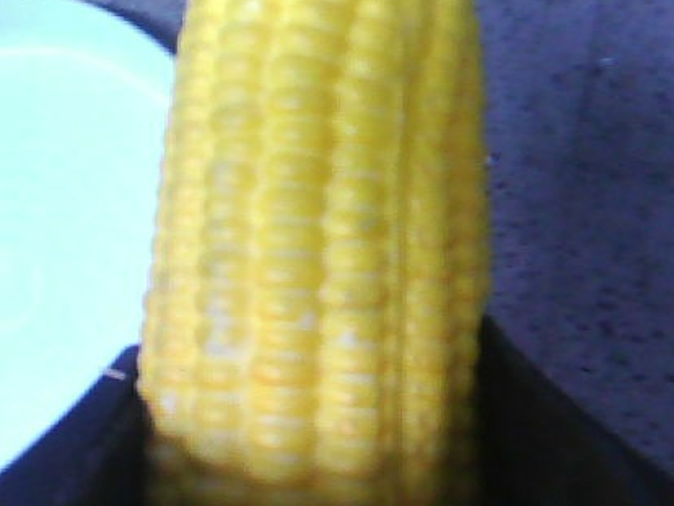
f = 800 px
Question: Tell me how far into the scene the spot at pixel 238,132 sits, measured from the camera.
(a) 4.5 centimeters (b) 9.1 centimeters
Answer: b

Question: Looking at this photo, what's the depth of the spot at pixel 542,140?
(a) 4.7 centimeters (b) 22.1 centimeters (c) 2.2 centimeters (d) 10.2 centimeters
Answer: b

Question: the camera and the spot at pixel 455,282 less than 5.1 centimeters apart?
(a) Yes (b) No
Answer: b

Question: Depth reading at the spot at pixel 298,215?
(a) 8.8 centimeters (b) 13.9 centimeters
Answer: a

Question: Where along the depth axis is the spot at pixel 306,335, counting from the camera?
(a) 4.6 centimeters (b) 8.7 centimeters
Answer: b

